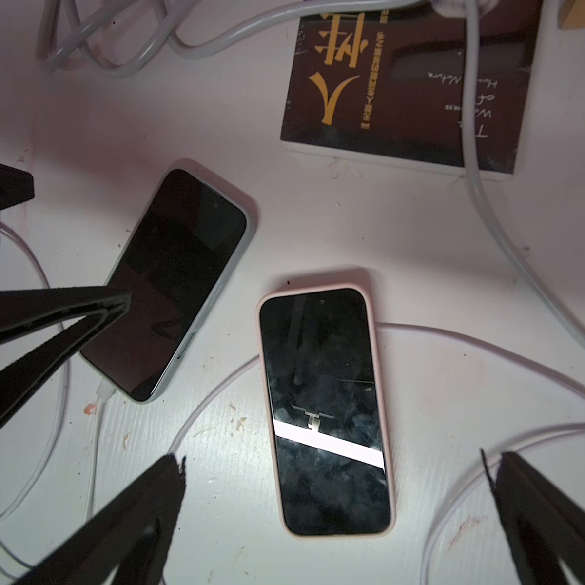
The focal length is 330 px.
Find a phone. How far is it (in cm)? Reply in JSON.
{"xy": [327, 427], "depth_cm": 20.8}
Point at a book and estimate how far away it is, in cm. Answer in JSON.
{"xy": [373, 100], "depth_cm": 20.5}
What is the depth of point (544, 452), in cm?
20.2
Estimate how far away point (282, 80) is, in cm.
22.8
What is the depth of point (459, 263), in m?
0.210
